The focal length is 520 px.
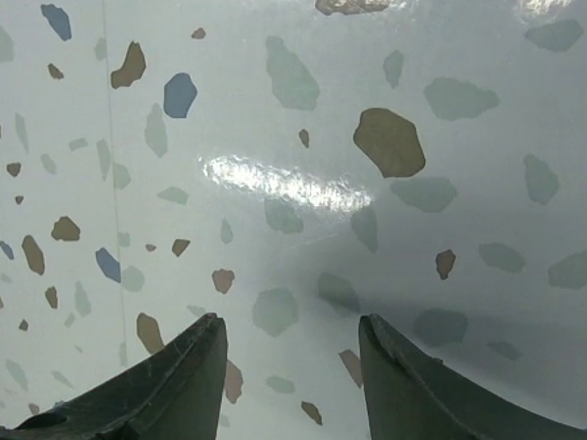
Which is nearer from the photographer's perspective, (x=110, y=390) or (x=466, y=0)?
(x=110, y=390)

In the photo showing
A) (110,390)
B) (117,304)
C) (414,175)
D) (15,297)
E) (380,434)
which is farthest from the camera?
(15,297)

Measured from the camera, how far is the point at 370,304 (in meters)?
0.155

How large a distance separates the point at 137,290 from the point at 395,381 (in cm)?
13.6

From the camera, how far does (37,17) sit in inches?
7.45

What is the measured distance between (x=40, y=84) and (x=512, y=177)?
17.1 cm

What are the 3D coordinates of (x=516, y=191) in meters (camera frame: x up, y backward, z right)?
(0.007, -0.126, 0.054)

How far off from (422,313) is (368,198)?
0.037 m

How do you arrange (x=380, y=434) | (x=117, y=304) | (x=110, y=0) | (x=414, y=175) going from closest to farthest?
1. (x=380, y=434)
2. (x=414, y=175)
3. (x=110, y=0)
4. (x=117, y=304)

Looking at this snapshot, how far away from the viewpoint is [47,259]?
230 millimetres

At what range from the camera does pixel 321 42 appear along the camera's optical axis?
5.52 inches

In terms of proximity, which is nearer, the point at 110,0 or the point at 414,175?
the point at 414,175

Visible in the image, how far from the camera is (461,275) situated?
0.139 metres

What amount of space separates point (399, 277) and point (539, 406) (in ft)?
0.171

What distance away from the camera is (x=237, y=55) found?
15.4 cm

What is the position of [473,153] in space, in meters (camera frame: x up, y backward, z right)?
(0.016, -0.129, 0.044)

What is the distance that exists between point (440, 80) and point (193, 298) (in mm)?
116

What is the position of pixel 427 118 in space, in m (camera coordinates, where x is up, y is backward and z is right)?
(0.025, -0.132, 0.034)

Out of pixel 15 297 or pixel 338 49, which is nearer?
pixel 338 49

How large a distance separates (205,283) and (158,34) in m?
0.084

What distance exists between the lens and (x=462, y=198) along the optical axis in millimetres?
133

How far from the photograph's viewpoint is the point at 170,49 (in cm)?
16.5

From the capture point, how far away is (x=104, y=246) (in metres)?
0.208
